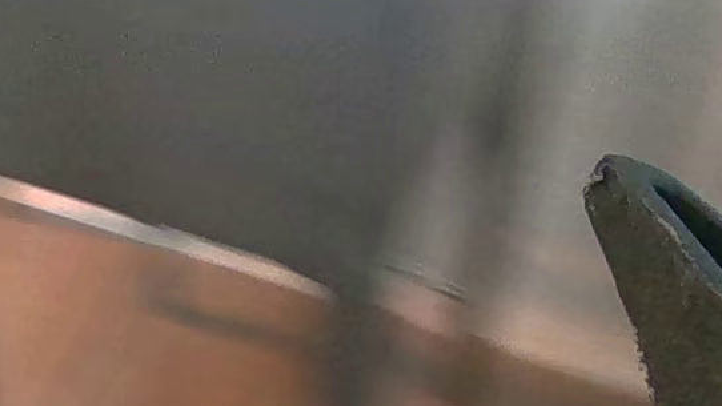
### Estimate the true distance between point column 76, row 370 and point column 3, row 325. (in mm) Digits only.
133

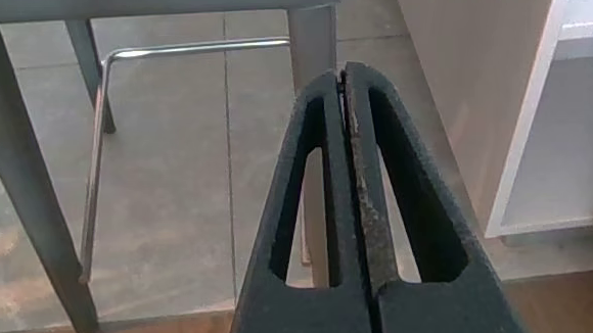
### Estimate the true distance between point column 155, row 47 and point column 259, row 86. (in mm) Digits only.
257

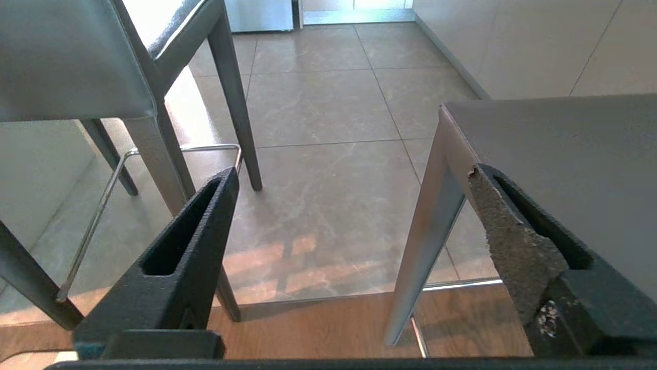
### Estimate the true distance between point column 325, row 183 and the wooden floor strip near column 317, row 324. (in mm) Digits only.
448

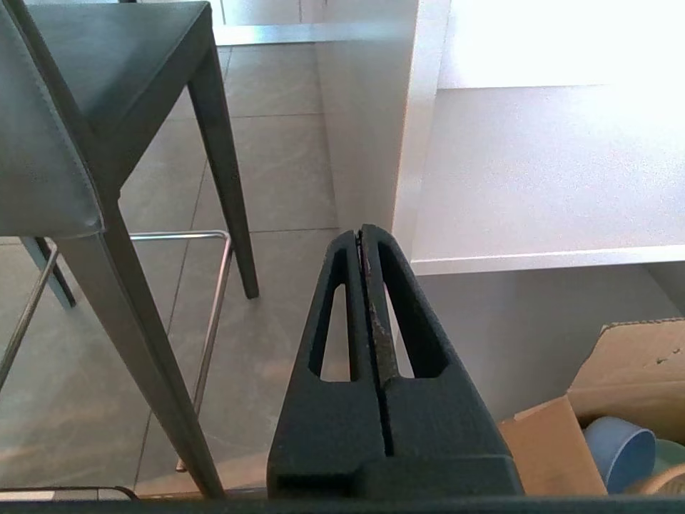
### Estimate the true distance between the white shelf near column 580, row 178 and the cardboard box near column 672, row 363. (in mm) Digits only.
248

